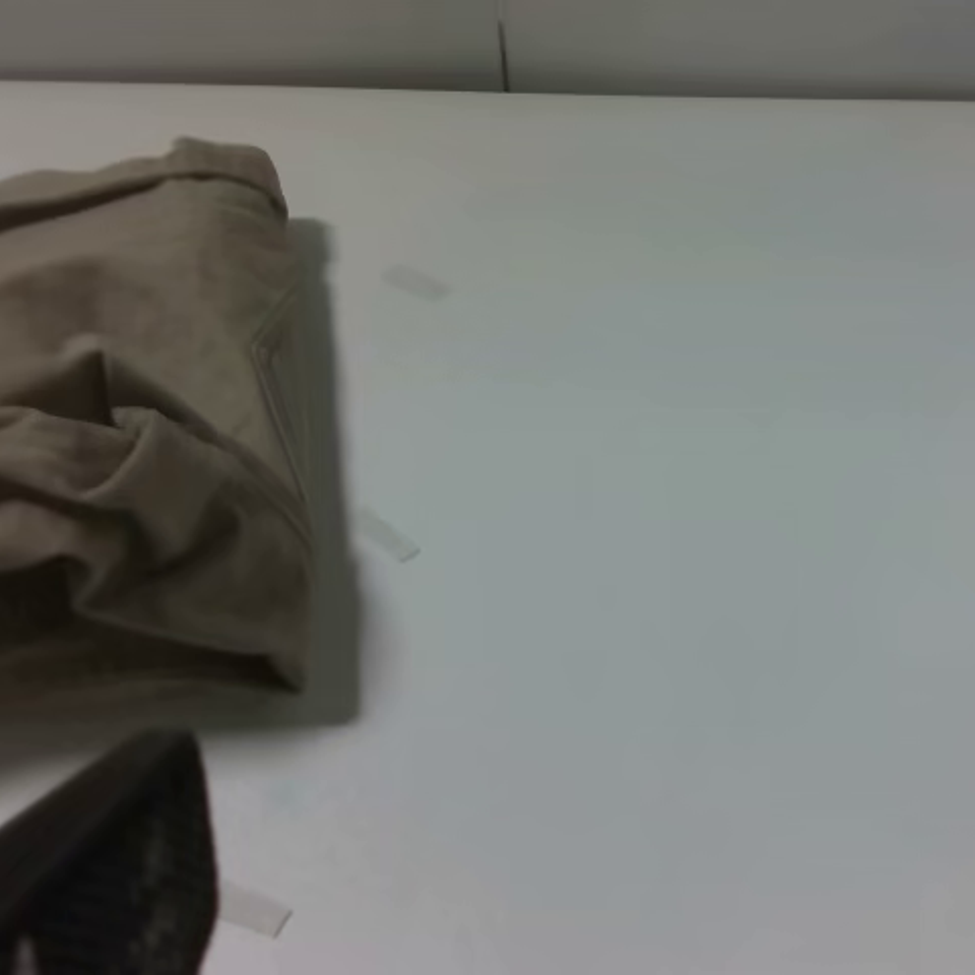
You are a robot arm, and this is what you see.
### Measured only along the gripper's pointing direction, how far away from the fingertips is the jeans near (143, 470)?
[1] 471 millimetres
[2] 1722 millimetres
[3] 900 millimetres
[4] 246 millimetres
4

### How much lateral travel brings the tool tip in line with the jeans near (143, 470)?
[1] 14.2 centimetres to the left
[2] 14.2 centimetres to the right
1

